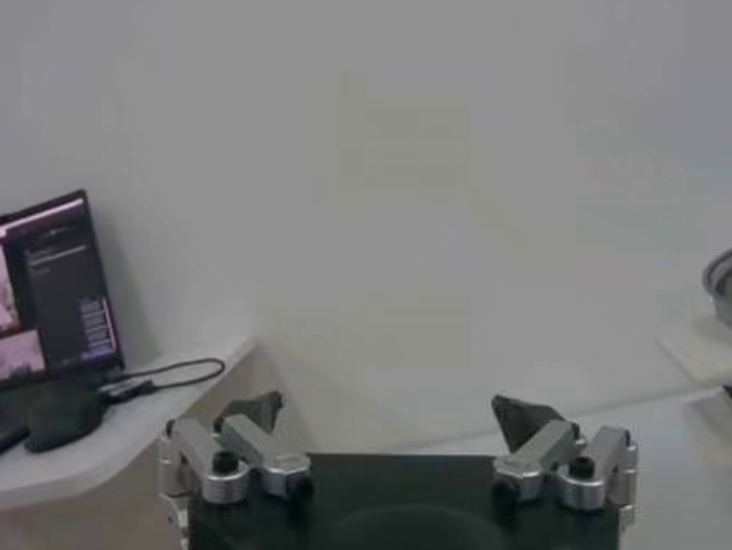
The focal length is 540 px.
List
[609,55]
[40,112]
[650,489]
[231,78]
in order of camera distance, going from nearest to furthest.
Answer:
[650,489]
[609,55]
[231,78]
[40,112]

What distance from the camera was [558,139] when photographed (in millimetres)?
640

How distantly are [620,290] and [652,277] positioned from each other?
1.51 inches

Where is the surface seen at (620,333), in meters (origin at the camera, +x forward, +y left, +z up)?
(0.661, -0.313, -0.072)

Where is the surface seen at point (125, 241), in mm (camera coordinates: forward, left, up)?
(764, 340, 48)

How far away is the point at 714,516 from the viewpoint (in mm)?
456

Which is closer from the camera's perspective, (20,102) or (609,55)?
(609,55)

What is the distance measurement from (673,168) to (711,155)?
4.2 cm

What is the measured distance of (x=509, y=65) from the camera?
2.092ft

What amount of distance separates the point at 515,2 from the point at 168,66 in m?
0.448

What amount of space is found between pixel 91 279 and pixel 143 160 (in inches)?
7.00

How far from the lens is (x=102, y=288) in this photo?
2.423ft

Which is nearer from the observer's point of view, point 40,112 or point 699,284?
point 699,284

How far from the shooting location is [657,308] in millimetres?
649

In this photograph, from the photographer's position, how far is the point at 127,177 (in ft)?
2.456

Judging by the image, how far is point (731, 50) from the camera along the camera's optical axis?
59.3cm

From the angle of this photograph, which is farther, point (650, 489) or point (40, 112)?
point (40, 112)

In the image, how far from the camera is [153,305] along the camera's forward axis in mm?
772

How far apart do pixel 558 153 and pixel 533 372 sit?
27.3 centimetres

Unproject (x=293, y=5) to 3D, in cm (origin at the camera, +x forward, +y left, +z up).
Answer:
(67.3, 9.1, 33.7)

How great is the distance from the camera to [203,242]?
74.4 centimetres

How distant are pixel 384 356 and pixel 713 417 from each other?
412mm

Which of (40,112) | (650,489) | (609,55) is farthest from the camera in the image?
(40,112)
